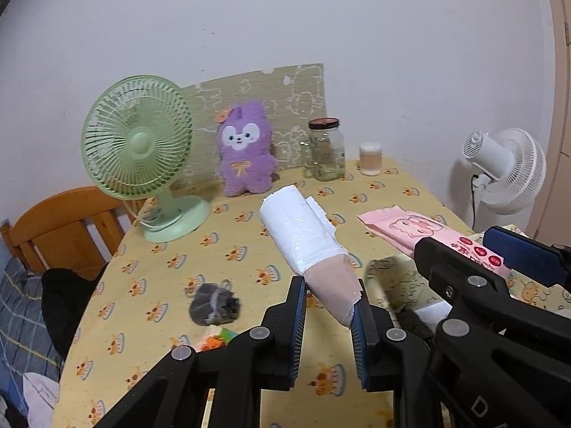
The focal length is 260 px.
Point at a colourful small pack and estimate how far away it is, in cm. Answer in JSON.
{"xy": [219, 337], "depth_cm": 24.5}
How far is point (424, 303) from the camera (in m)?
0.257
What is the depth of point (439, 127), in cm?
72.4
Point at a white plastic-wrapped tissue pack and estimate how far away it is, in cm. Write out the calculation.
Location: (301, 231)
Edge pixels: (292, 270), (338, 243)
Apparent size = √((338 - 292)² + (270 - 243)²) = 53 px
Real size ≈ 2.7 cm
Depth = focal length × real size / apparent size = 260 × 2.7 / 53 = 13.2 cm
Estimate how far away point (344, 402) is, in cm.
19.8
